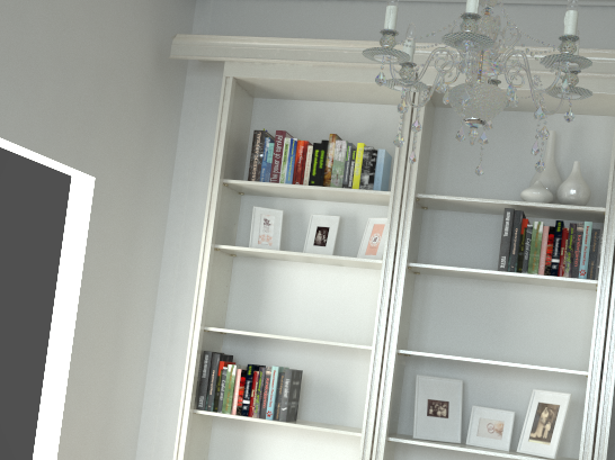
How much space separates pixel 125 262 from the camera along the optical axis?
4.96 m

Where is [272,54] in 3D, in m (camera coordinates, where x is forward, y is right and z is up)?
(4.91, -0.17, 0.85)

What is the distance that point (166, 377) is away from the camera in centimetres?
525

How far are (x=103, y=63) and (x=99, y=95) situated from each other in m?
0.14

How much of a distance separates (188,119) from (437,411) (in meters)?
2.06

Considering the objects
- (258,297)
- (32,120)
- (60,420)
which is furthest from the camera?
(258,297)

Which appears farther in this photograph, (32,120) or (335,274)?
(335,274)

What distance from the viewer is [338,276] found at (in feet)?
16.6

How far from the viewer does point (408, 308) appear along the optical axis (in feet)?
15.9

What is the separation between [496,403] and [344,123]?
1.62m

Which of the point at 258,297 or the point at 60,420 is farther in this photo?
the point at 258,297

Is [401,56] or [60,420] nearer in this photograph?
[401,56]

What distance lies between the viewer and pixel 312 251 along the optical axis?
4995mm

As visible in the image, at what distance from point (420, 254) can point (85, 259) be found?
163 centimetres

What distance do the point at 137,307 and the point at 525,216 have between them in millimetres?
1996

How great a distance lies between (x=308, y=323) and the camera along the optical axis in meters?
5.08

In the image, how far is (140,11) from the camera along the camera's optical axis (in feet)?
16.1

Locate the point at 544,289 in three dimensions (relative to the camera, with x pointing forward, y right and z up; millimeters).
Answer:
(4775, 1141, -287)

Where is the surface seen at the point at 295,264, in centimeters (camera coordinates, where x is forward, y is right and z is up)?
(514, -6, -18)

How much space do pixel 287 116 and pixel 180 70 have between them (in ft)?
2.09

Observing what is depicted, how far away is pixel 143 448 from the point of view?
17.1ft

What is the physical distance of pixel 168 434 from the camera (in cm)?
520

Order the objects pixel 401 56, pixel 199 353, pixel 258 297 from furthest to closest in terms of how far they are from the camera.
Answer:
pixel 258 297, pixel 199 353, pixel 401 56
